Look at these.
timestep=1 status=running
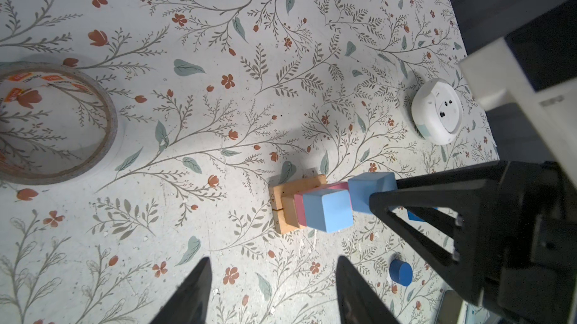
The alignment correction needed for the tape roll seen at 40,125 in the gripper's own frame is 19.4 centimeters left and 2.3 centimeters up.
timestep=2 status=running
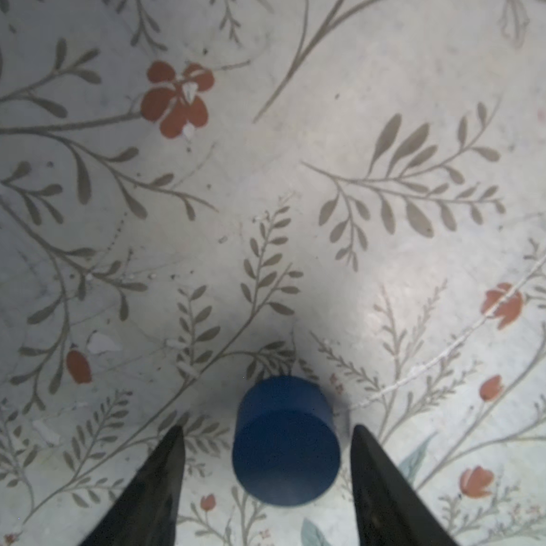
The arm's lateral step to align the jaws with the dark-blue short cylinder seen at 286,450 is 0.6 centimeters right.
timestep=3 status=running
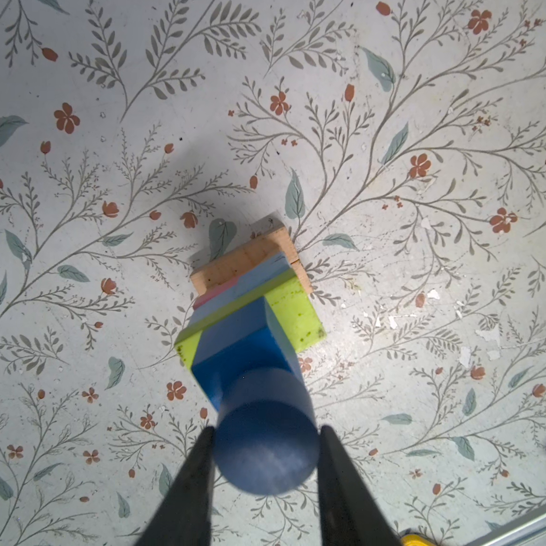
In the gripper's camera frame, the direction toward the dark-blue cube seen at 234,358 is up.
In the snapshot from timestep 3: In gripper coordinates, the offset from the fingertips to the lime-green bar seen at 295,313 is 1.4 centimeters right, 0.9 centimeters up and 5.1 centimeters forward.
